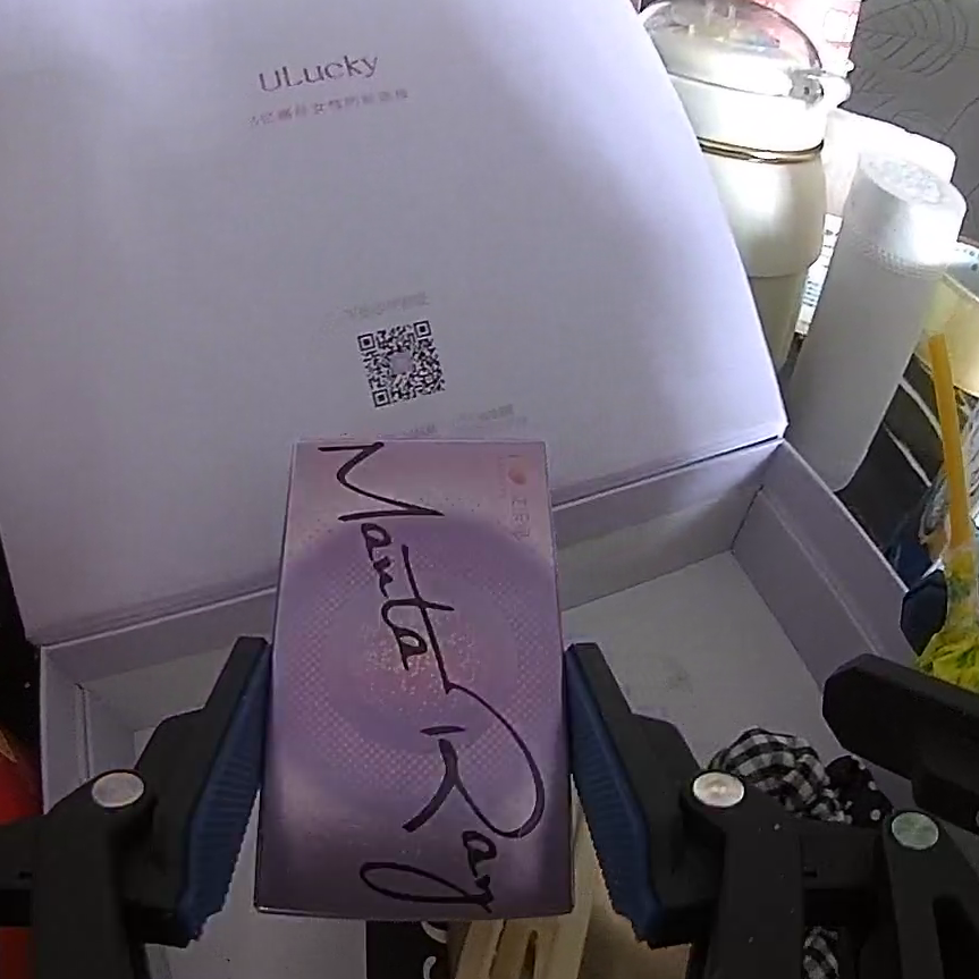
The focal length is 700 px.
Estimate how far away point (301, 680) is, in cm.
11.1
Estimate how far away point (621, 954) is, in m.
0.117
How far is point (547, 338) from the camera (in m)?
0.179
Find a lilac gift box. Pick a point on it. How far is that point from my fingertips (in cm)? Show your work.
Where the fingertips would meet: at (408, 656), depth ≈ 13.1 cm
Lilac gift box: at (415, 779), depth ≈ 10.2 cm
Forward = object depth − fingertip depth = 10.2 − 13.1 = -2.9 cm
Right of the fingertips ≈ 0.1 cm
Down from the fingertips ≈ 1.3 cm
Total distance = √(forward² + right² + down²) = √((-2.9)² + 0.1² + 1.3²) = 3.2 cm
